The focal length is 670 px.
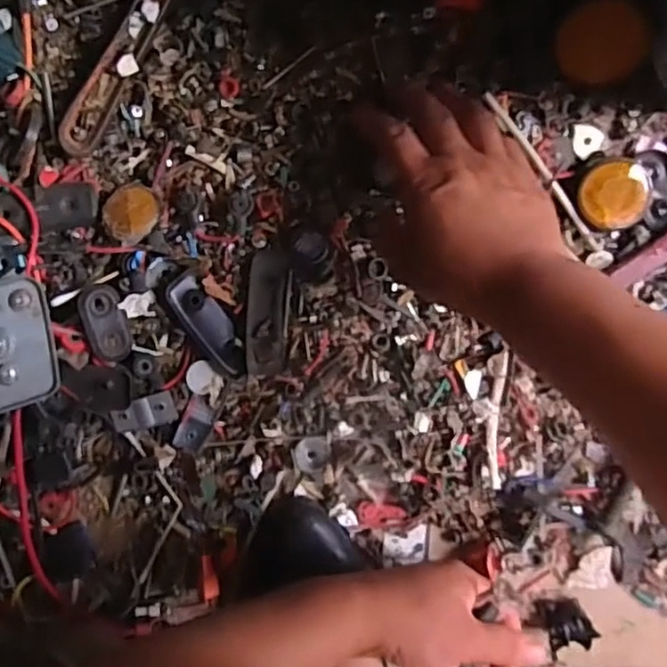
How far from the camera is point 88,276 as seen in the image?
439 millimetres

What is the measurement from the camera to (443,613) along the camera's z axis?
17.12 inches

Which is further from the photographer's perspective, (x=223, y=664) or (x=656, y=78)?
(x=656, y=78)

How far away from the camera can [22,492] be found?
450 mm

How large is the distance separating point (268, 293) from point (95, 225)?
0.13m

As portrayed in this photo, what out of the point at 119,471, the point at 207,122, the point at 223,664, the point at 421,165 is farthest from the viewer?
the point at 119,471

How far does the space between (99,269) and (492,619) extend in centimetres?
34.0

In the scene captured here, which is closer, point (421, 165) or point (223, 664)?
point (223, 664)

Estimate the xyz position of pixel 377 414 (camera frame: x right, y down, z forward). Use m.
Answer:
(0.028, 0.056, 0.486)

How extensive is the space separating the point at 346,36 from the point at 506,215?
17.5 centimetres

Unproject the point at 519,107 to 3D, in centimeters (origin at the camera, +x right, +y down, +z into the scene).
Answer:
(12.2, -15.3, 46.6)

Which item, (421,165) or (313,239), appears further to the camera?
(313,239)

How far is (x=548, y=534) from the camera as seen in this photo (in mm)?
520

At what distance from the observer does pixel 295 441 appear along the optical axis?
48.8 cm

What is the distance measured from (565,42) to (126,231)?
30.8 cm

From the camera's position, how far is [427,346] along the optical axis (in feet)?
1.57

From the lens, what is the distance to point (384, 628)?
41.7cm

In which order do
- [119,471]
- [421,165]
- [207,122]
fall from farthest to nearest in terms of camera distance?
[119,471] > [207,122] > [421,165]

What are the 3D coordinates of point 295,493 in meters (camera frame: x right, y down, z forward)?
(-0.030, 0.116, 0.499)

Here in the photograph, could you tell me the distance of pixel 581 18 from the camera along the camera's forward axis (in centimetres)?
44.0

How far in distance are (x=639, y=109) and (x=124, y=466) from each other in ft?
1.42

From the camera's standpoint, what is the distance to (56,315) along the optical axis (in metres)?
0.44

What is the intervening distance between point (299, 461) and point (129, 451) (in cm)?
12.3
